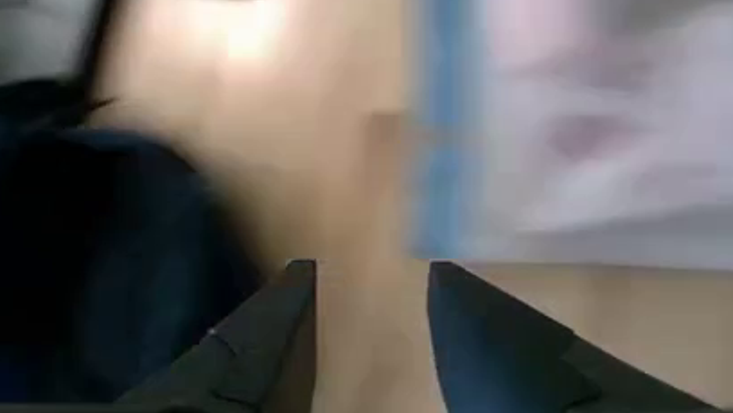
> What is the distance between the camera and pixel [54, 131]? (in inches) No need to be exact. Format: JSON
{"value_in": 15}
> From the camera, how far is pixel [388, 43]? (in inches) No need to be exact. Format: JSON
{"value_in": 13}
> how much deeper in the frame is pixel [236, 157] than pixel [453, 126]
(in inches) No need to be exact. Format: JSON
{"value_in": 4}
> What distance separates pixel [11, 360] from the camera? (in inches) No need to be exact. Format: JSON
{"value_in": 18}
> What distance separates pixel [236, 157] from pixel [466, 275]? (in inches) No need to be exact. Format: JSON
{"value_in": 12}
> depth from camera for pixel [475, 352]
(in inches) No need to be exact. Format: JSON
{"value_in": 3}
